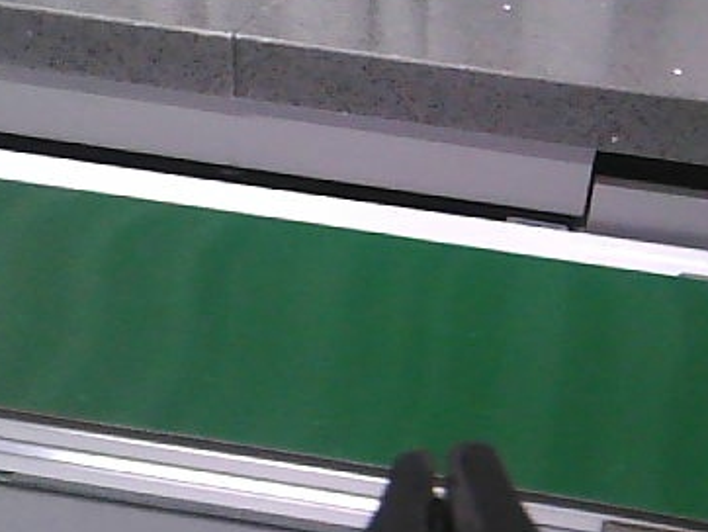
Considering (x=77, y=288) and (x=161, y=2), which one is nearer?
(x=77, y=288)

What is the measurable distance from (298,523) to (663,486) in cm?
11.4

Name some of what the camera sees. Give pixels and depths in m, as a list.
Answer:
- green conveyor belt (308, 343): 0.339 m

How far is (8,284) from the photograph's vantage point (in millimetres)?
363

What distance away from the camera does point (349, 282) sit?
378 mm

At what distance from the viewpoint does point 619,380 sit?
32.8cm

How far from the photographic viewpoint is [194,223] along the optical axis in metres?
0.414

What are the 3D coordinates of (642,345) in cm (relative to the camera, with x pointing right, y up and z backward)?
(10.6, -2.9, -34.8)

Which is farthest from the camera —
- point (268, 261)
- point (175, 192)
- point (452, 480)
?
point (175, 192)

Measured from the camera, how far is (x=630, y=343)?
1.146ft

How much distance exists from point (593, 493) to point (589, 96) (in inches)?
12.43

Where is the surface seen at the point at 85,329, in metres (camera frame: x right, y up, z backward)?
(-0.091, -0.022, -0.340)

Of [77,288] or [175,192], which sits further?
[175,192]

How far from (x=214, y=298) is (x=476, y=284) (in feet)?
0.334

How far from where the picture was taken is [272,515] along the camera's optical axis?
29.6 cm

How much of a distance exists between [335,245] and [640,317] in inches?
5.04

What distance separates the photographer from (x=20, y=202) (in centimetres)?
42.3

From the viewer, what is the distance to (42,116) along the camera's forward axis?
629 mm
